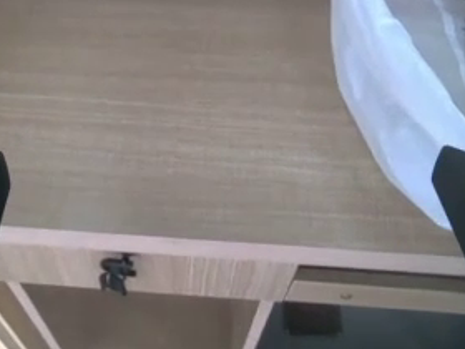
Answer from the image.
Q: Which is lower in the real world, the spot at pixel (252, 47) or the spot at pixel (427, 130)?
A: the spot at pixel (252, 47)
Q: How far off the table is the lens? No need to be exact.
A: 35 cm
